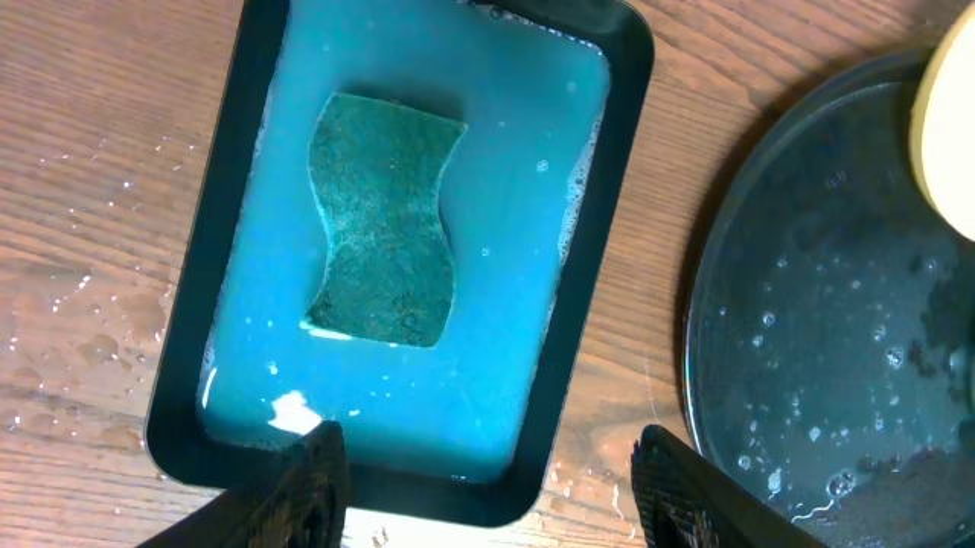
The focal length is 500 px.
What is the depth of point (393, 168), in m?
0.238
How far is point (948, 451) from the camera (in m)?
0.342
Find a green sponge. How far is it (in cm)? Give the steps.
Position in the image: (386, 221)
Edges: (372, 340), (391, 103)
Apparent size = √((391 - 372)² + (340 - 103)²) = 238 px
Physical size ≈ 11.4 cm
Distance from the camera = focal length · physical size / apparent size = 500 · 11.4 / 238 = 23.9 cm
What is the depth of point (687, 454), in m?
0.079
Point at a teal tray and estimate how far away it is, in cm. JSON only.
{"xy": [524, 350], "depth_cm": 28.2}
